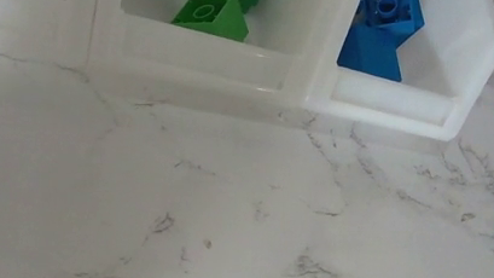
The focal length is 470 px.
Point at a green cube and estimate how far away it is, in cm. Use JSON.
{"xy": [214, 13], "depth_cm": 27.9}
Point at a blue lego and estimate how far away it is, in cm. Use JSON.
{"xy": [370, 47], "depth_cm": 30.8}
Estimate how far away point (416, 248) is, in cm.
31.3
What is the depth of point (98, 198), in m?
0.243
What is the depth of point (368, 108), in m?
0.291
